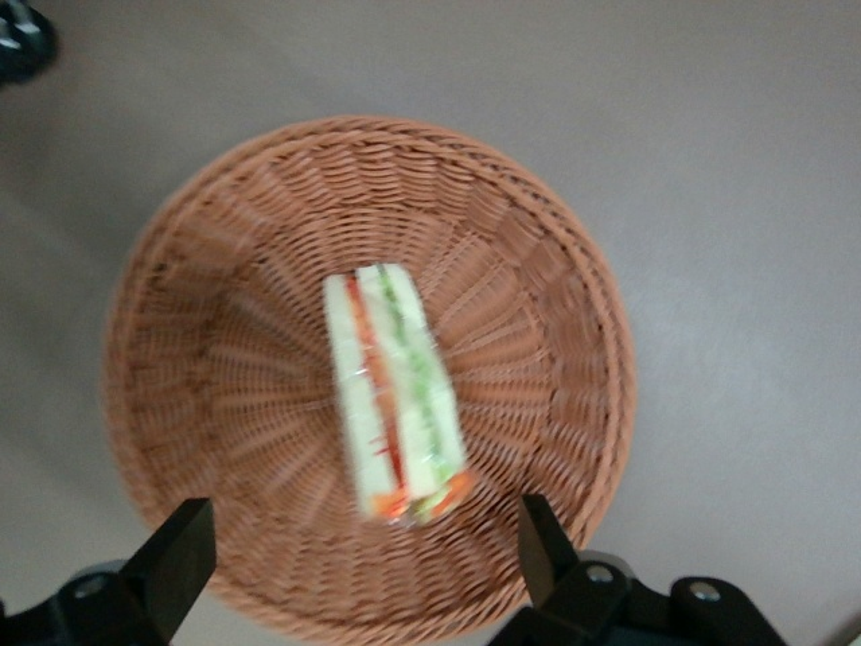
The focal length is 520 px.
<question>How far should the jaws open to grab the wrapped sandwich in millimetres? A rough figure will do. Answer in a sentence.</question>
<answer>The span of the wrapped sandwich from edge to edge is 50mm.</answer>
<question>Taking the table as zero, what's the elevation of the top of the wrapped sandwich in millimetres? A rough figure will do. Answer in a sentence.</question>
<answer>The top of the wrapped sandwich is 131mm above the table.</answer>
